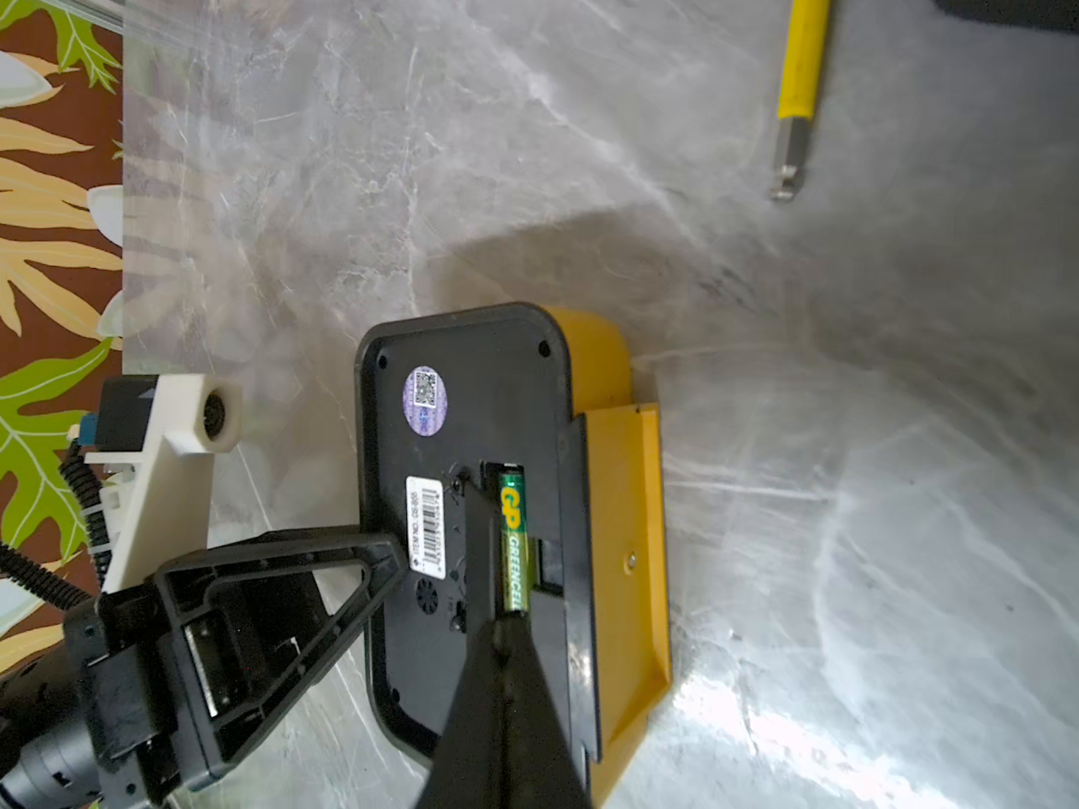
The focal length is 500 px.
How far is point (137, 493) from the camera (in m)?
0.20
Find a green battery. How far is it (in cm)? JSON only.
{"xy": [512, 477], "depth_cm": 15.1}
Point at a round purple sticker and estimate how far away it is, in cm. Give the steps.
Position in the image: (424, 392)
Endpoints: (425, 366), (425, 435)
Size in the image = 435 - 366 = 69 px
Real size ≈ 2.3 cm
Distance from the camera = focal length · real size / size in the image = 500 · 2.3 / 69 = 16.7 cm
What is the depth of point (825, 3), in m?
0.12
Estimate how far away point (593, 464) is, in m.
0.13
